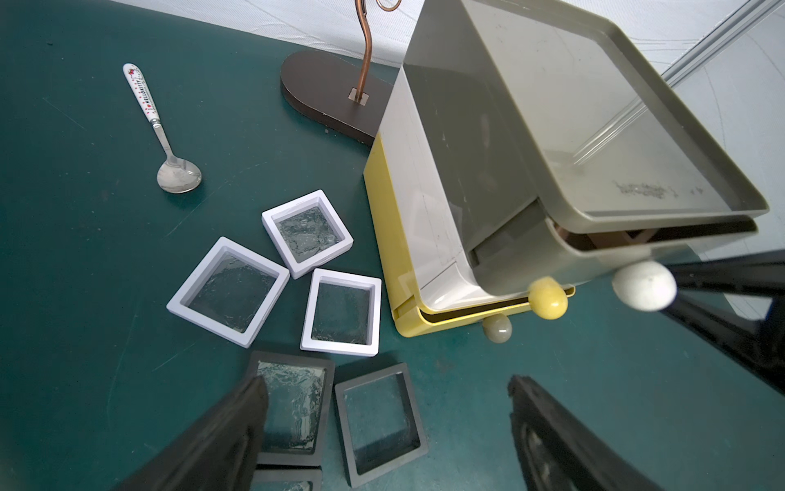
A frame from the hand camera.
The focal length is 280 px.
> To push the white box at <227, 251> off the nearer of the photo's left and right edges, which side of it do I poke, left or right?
Right
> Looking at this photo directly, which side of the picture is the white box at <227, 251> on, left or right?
Left
